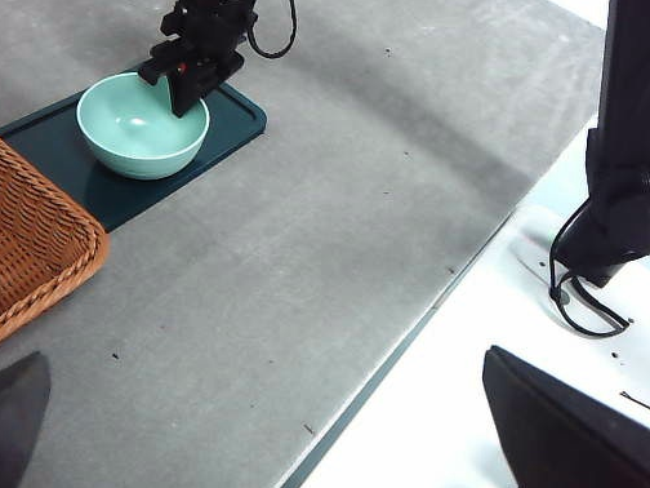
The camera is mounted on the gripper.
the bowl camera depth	597 millimeters
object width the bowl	119 millimeters
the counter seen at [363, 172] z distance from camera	631 millimeters
